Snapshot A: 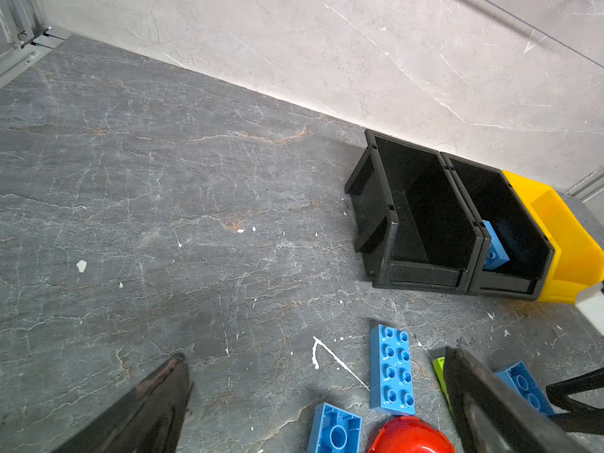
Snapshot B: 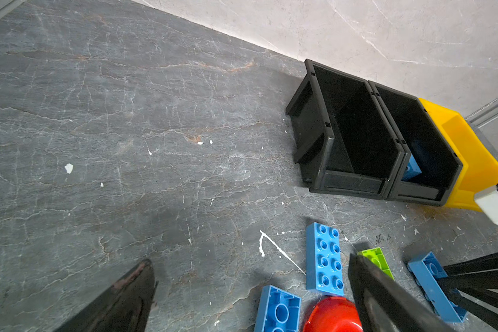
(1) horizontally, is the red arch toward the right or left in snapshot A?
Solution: Right.
